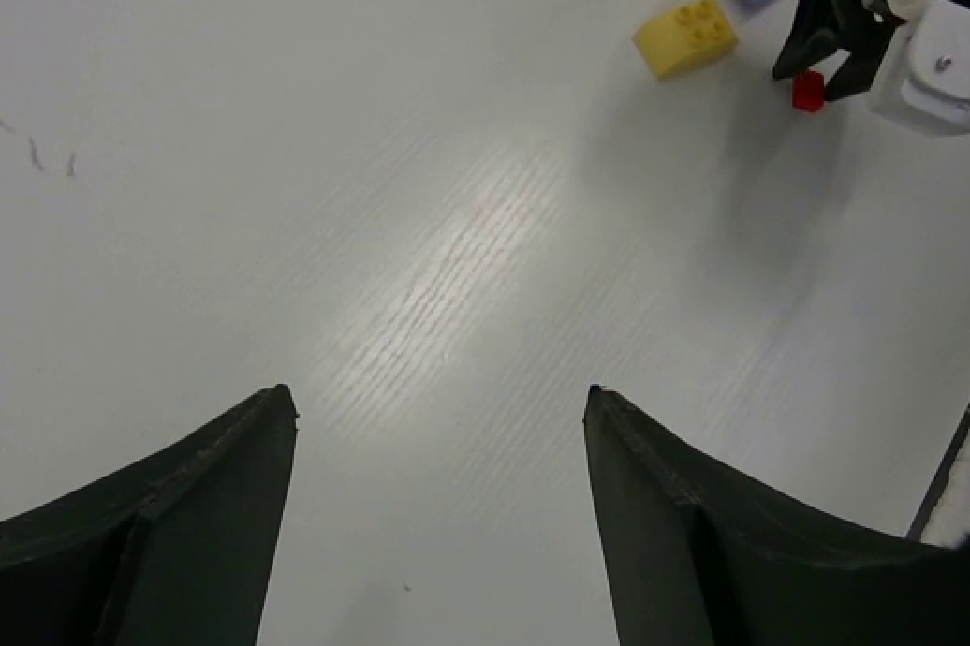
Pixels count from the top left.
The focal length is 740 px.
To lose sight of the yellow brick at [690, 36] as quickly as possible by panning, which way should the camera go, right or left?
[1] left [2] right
[1] left
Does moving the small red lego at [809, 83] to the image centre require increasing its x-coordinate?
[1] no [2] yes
[1] no
